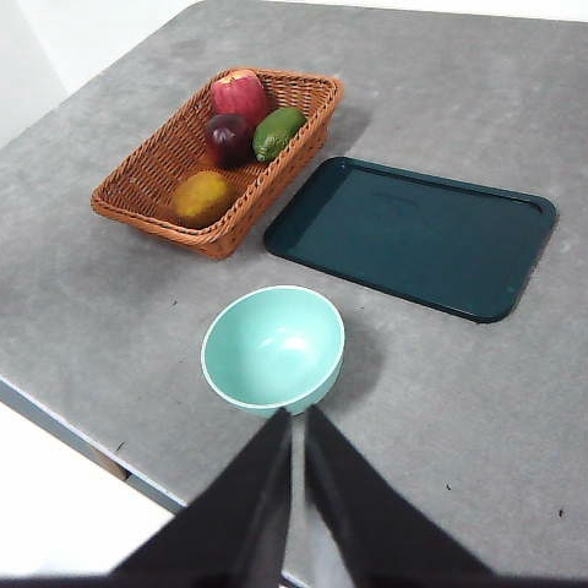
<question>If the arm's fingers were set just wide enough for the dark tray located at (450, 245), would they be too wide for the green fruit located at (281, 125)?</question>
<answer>yes</answer>
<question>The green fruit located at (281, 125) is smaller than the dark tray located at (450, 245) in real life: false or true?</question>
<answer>true</answer>
